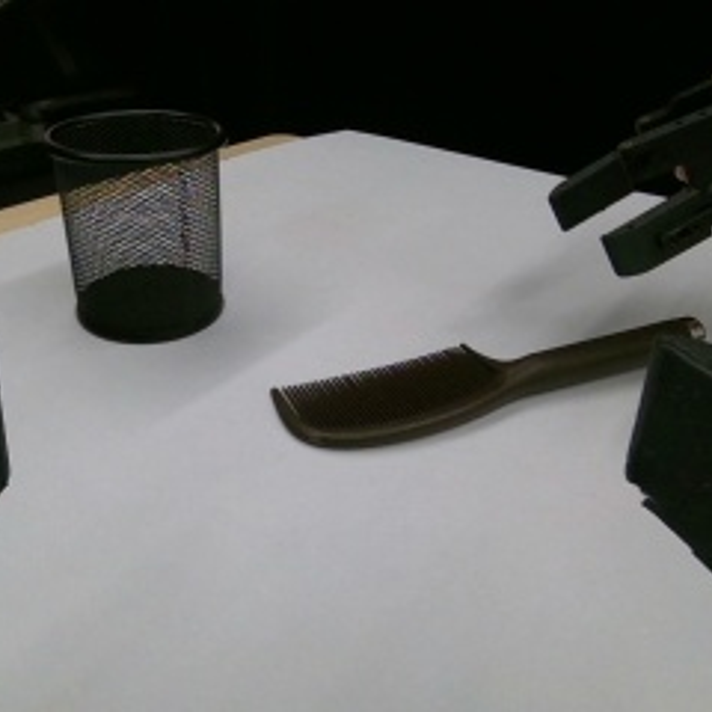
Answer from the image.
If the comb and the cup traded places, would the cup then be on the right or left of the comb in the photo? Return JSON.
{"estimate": "right"}
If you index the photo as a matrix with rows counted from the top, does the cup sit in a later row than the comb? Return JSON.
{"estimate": "no"}
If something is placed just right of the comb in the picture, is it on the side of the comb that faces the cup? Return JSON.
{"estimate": "no"}
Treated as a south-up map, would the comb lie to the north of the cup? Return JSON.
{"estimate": "yes"}
